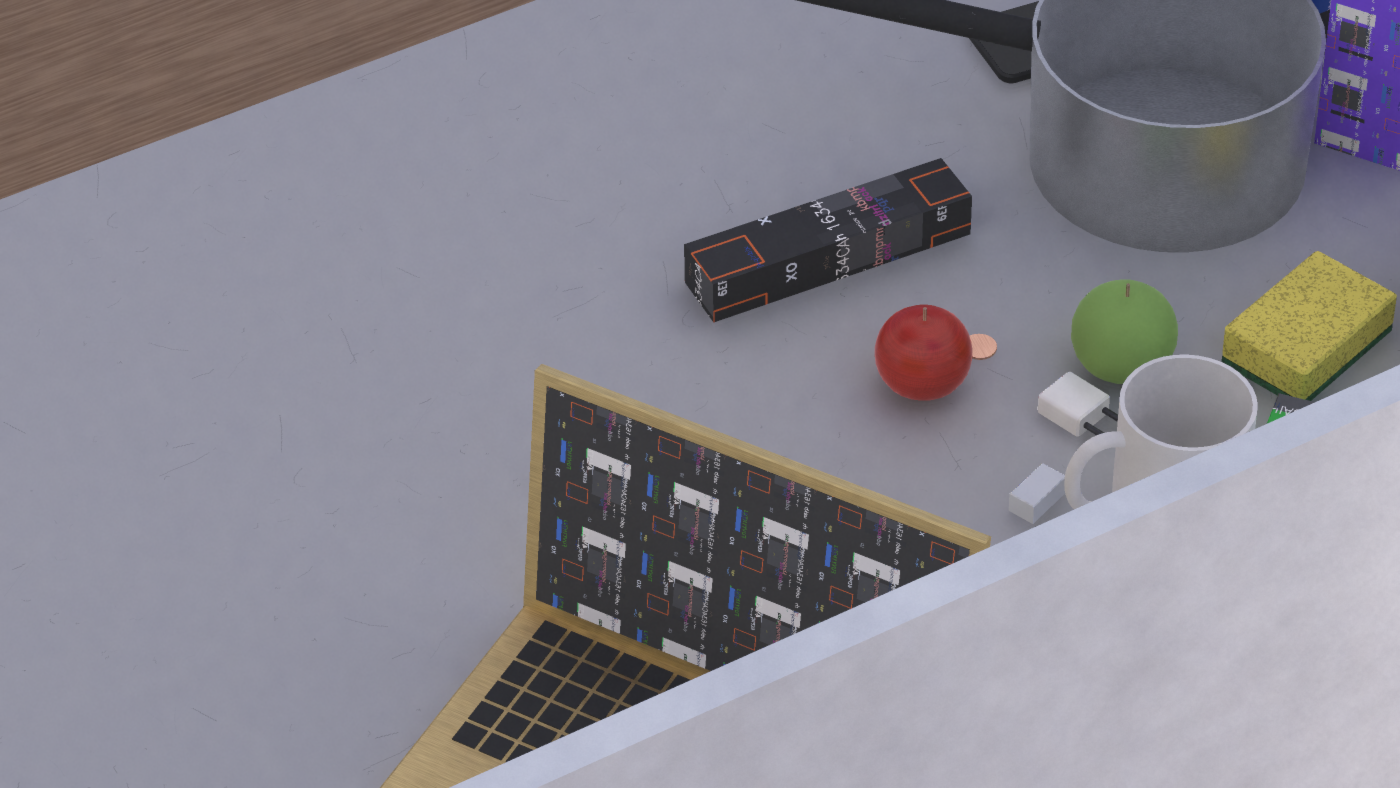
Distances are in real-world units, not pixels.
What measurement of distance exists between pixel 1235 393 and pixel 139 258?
0.77 m

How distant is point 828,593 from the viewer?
245.3 centimetres

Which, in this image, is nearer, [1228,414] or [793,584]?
[793,584]

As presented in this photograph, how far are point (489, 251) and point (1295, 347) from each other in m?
0.56

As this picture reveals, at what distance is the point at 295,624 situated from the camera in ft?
8.51

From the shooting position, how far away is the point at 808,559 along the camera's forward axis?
244.7 cm

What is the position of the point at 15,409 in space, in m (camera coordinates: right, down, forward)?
(-0.453, 0.010, 2.736)

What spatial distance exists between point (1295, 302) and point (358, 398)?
0.63 m

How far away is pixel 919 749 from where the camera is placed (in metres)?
1.97

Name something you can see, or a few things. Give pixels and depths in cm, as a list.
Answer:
- block (1037,493): 264.5 cm
- sponge (1309,328): 272.7 cm

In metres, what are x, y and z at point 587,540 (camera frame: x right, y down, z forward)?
(-0.069, 0.090, 2.531)

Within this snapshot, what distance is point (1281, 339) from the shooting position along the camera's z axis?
272.0 centimetres

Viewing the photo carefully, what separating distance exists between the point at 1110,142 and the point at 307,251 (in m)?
0.56

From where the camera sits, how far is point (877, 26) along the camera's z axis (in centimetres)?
301.0

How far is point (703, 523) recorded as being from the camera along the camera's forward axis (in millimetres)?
2474

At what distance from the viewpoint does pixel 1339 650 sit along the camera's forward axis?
6.944 ft

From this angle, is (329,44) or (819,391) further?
(329,44)

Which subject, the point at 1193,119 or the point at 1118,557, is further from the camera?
the point at 1193,119
